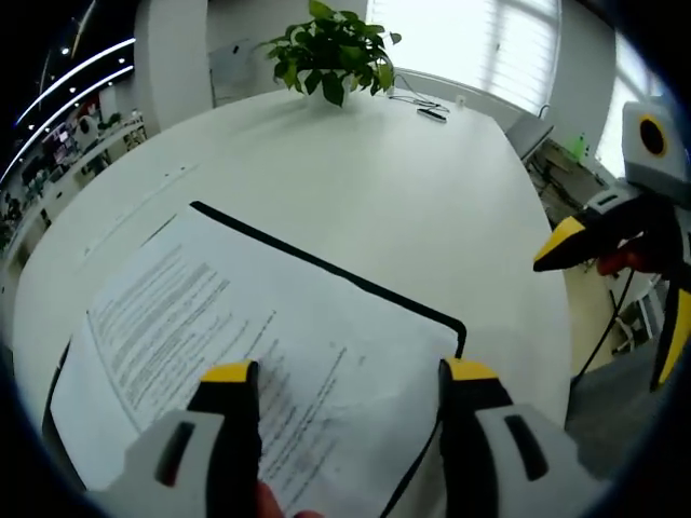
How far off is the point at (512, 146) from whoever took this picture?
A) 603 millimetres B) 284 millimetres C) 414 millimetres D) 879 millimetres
A) 603 millimetres
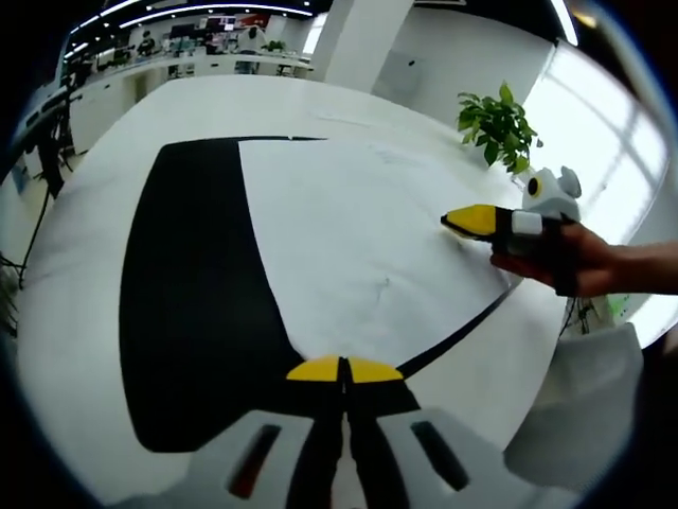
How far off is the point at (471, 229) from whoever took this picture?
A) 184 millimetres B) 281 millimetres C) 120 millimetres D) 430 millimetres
A) 184 millimetres
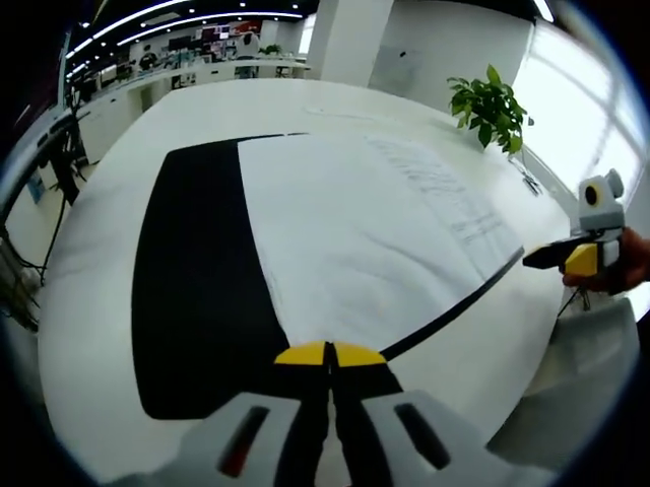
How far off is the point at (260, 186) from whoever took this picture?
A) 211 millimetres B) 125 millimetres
A) 211 millimetres
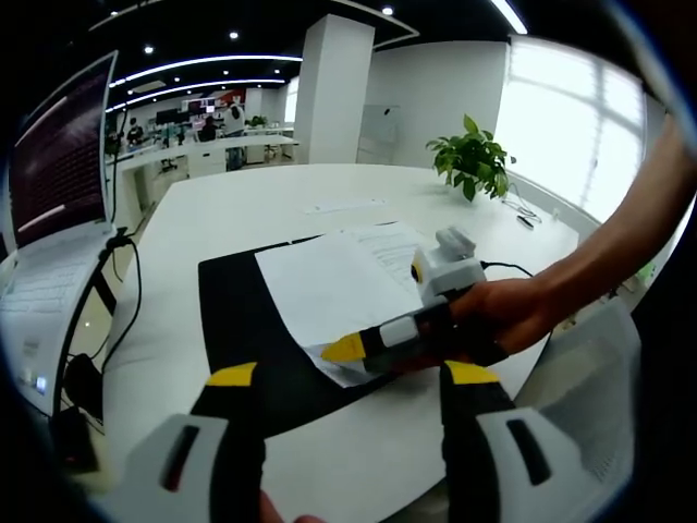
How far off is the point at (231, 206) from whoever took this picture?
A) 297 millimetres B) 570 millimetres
B) 570 millimetres
